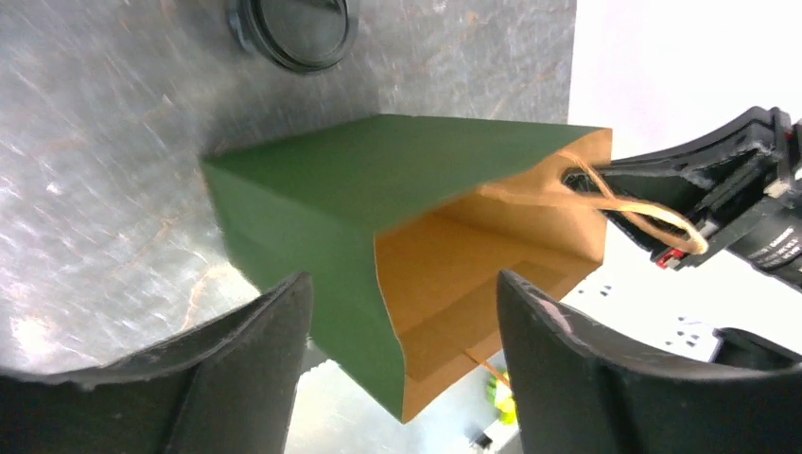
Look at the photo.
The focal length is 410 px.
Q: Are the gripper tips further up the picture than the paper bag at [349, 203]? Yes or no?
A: No.
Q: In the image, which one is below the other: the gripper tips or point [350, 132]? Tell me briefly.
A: The gripper tips appear below point [350, 132] in the image.
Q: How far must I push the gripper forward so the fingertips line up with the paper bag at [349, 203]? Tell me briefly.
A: 70 mm or so.
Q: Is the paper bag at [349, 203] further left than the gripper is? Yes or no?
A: Yes
